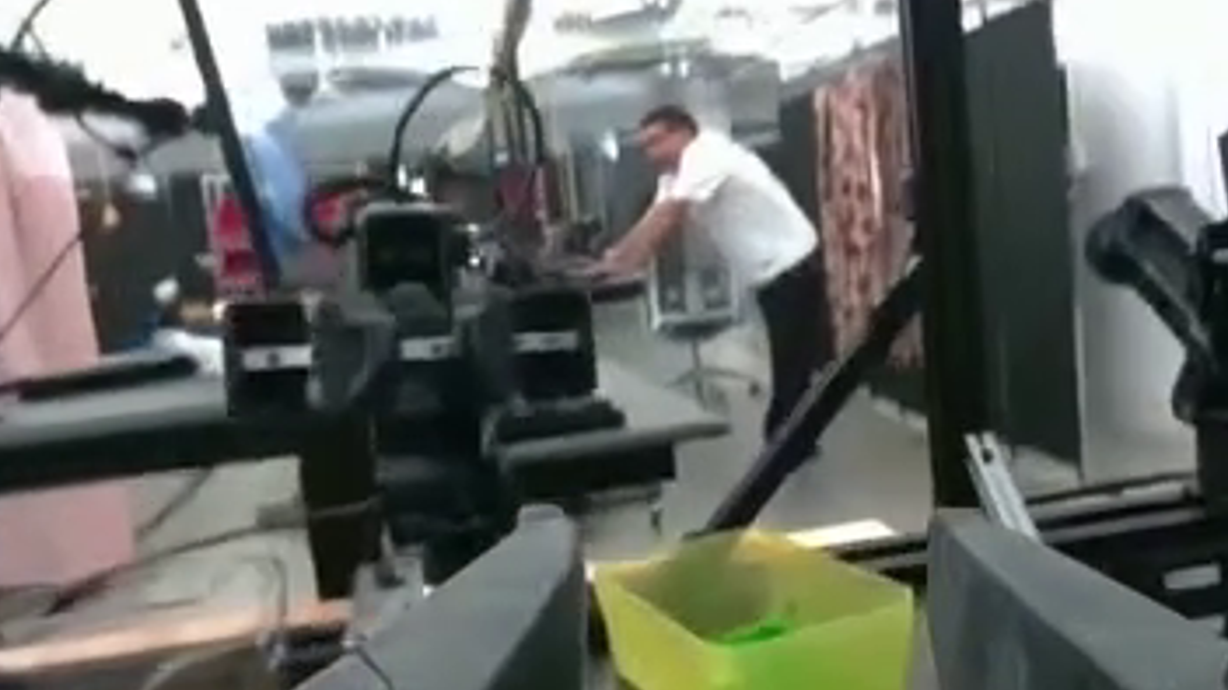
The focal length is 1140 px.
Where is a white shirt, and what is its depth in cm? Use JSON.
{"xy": [743, 211], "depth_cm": 458.8}
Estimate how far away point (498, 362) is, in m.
0.58
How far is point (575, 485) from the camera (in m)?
1.18
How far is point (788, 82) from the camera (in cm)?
508.2
